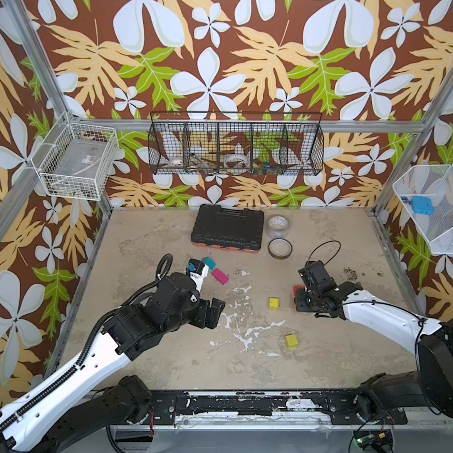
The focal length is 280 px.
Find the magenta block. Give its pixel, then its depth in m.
(222, 277), 1.010 m
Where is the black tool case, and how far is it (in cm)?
(214, 226), 111.0 cm
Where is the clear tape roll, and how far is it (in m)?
(277, 226), 1.165 m
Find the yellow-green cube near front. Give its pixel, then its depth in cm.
(292, 341), 85.0 cm
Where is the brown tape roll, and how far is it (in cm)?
(275, 257), 107.0 cm
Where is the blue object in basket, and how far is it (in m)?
(423, 205), 0.872 m
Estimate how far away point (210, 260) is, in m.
1.07
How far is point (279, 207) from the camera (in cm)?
127.3
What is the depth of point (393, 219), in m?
1.17
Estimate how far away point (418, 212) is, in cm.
87.0
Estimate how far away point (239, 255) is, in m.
1.07
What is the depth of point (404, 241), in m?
1.09
